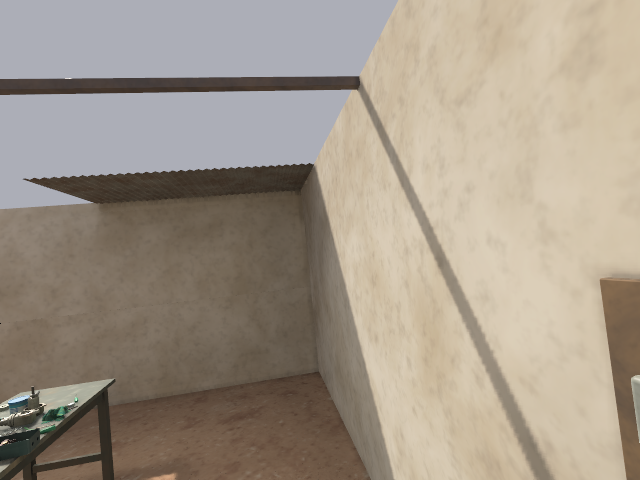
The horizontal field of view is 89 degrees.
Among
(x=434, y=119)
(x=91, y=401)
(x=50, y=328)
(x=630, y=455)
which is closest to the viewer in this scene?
(x=630, y=455)

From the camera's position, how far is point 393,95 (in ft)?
4.389

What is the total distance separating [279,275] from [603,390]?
3.966 metres

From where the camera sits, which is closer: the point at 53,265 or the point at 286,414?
the point at 286,414

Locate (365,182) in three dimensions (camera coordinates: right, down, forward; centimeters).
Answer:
(24.9, -31.4, 178.7)

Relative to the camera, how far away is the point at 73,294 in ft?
13.067

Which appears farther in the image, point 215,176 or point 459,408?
point 215,176

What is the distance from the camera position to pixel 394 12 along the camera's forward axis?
126.0cm

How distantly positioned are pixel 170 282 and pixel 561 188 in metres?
4.312

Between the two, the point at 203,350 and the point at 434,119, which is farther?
the point at 203,350

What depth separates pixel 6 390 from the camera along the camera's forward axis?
150.02 inches

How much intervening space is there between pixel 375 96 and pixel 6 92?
1.667 m

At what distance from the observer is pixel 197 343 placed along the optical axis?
13.736 ft

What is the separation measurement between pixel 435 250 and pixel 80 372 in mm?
4608

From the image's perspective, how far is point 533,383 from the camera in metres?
0.751

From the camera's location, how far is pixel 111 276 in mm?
4064

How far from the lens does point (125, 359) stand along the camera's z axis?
403.8cm

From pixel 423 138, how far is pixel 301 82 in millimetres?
834

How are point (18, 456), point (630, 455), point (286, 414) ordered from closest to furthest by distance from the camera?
point (630, 455) < point (18, 456) < point (286, 414)

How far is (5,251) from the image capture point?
3889mm

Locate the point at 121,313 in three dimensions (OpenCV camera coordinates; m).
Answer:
(-2.465, 0.913, 4.059)

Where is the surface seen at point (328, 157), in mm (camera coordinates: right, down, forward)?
(68, -664, 2633)

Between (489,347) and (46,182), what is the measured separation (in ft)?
12.275
